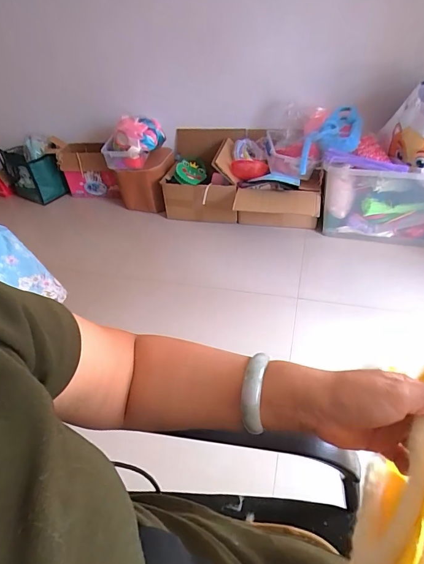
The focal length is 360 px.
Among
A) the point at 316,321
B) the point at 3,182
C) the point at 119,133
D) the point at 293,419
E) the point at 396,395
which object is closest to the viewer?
the point at 396,395

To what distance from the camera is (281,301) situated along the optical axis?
4.379 feet

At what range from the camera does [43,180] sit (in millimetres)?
1887

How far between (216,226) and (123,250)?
480 millimetres

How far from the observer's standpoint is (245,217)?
1610mm

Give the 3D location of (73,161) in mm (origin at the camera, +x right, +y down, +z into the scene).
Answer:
(-721, -625, 1839)

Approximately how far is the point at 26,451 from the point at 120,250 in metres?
1.641

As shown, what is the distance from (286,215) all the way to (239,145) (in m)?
0.381

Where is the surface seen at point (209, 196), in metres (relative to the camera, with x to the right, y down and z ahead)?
(-0.012, -0.391, 1.625)

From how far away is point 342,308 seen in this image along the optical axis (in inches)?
50.51

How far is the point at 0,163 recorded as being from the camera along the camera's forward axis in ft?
5.962

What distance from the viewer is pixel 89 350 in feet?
1.046

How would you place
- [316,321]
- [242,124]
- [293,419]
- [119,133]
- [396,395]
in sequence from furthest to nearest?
1. [242,124]
2. [119,133]
3. [316,321]
4. [293,419]
5. [396,395]

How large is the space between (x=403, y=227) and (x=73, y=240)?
159.5cm

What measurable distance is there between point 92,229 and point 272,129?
104.5 cm

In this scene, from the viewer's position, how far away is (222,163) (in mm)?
1538

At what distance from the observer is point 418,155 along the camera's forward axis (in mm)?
1210

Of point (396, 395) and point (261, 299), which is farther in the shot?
point (261, 299)

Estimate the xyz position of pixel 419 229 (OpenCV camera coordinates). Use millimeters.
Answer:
(819, -206, 1405)

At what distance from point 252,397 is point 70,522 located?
0.168m

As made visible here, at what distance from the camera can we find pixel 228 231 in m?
1.733

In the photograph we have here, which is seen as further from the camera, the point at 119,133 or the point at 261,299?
the point at 119,133

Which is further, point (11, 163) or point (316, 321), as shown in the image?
point (11, 163)
